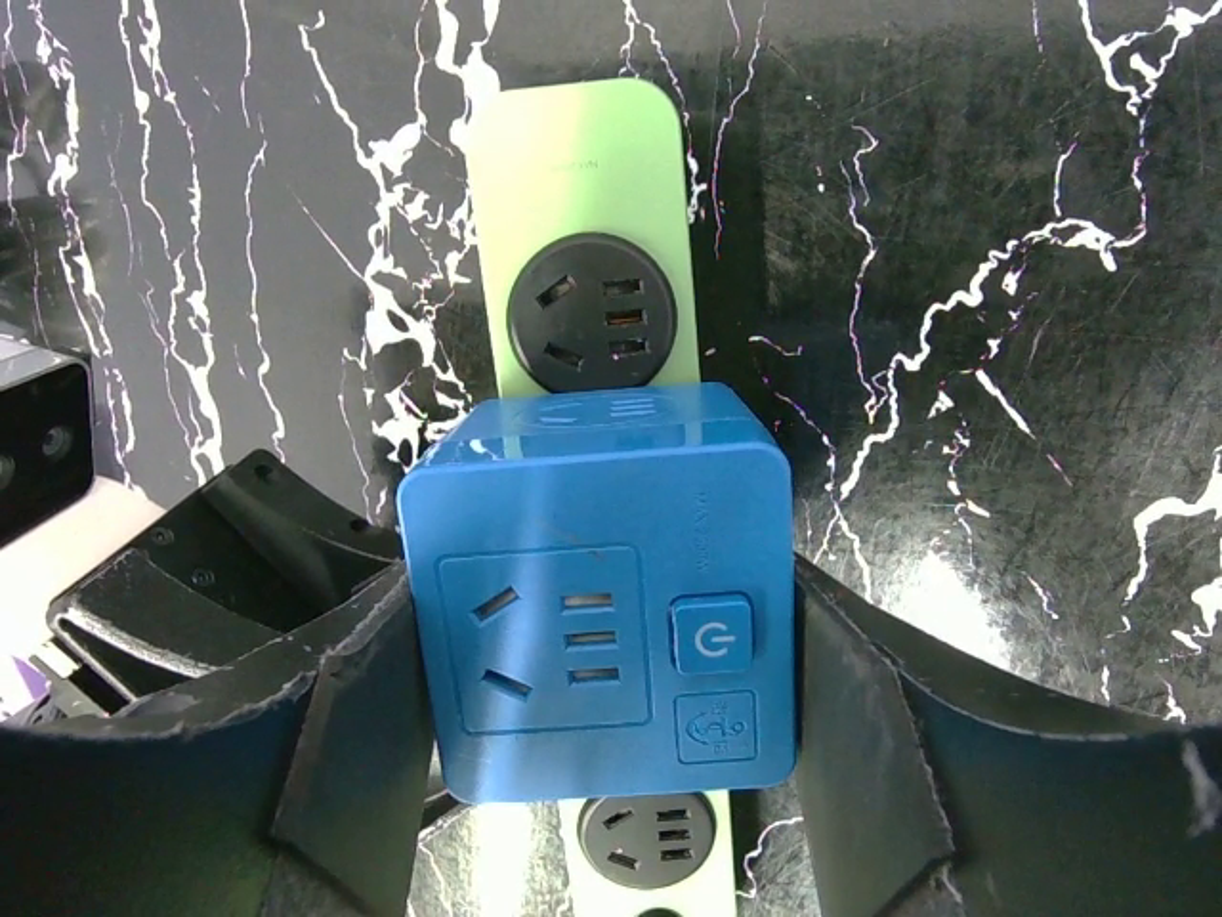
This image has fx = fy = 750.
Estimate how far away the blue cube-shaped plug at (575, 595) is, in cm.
11.5
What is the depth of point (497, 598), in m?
0.115
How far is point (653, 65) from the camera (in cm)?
17.7
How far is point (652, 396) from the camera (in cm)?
15.4
